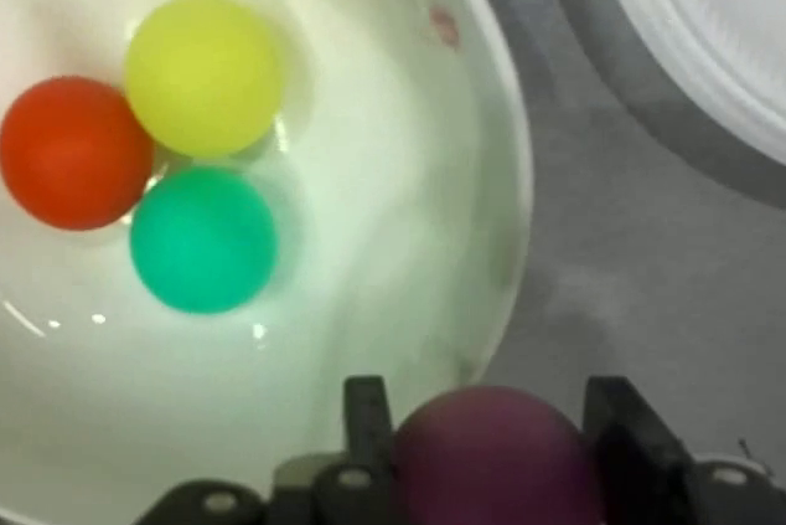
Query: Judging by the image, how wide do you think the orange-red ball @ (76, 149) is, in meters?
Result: 0.038
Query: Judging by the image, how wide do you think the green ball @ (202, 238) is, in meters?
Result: 0.039
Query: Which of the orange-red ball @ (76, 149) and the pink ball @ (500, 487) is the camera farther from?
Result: orange-red ball
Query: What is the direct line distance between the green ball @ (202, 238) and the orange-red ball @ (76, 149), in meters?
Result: 0.039
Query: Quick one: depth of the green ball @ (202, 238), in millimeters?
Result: 236
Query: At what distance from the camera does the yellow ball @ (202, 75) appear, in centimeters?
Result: 22.3
